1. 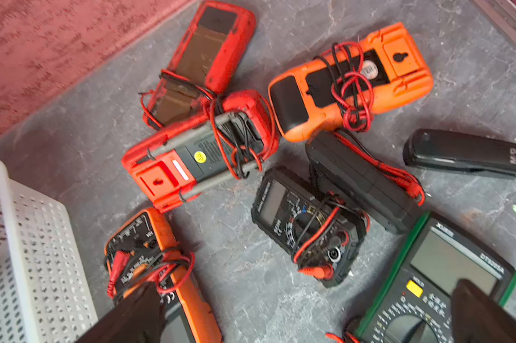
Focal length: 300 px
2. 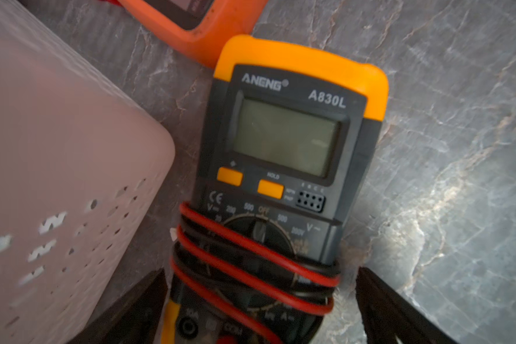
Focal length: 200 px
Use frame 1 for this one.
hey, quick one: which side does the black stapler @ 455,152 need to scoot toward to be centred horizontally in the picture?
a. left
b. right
a. left
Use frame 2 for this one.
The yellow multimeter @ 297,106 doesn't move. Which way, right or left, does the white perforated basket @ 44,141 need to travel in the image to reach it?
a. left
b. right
b. right
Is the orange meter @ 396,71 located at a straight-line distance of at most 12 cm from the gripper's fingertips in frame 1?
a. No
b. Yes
a. No
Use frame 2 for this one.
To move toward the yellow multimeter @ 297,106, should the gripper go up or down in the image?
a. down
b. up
b. up
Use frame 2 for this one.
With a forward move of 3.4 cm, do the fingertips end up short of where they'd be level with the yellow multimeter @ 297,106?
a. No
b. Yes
a. No
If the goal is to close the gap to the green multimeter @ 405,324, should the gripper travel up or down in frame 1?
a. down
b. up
a. down
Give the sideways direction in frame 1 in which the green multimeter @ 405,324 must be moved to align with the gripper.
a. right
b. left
b. left
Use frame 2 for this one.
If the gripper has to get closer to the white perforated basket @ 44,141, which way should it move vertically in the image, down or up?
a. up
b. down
a. up
